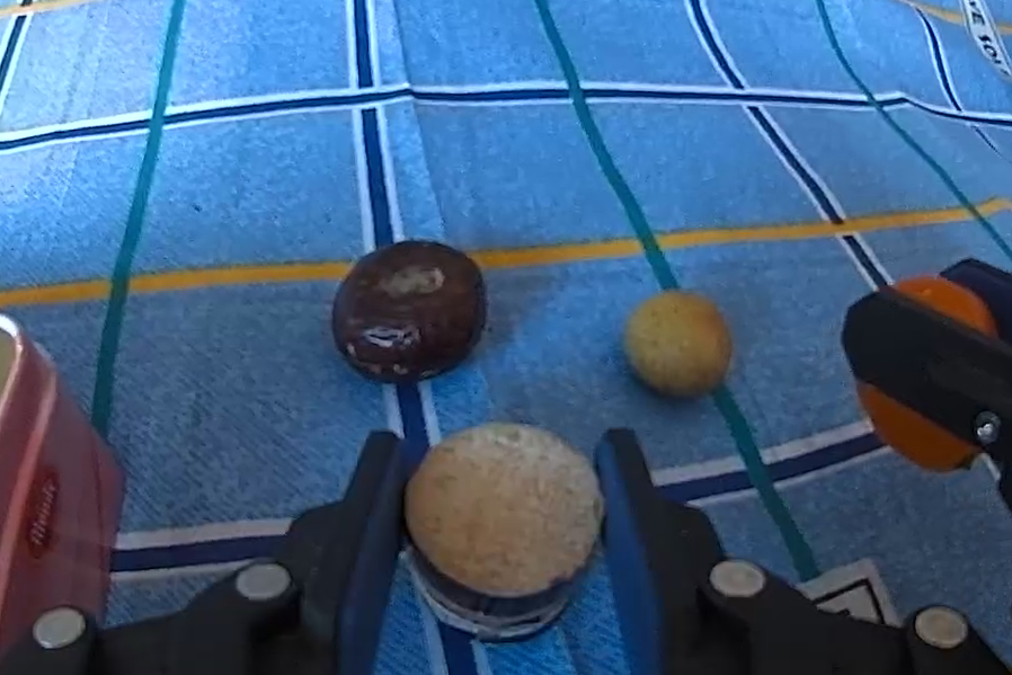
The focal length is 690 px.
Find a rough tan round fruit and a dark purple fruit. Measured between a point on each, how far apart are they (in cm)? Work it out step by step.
Rough tan round fruit: at (678, 343), depth ~ 15.9 cm
Dark purple fruit: at (409, 307), depth ~ 15.5 cm
Offset in the image plane ~ 6.3 cm
Depth offset = 15.9 - 15.5 = 0.4 cm
Total distance = sqrt(offset in the image plane**2 + depth offset**2) = sqrt(6.3**2 + 0.4**2) = 6.3 cm
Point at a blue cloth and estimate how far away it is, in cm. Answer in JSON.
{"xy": [171, 104], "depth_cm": 22.5}
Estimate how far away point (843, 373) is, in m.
0.17
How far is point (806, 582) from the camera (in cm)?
13.2
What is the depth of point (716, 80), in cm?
27.5
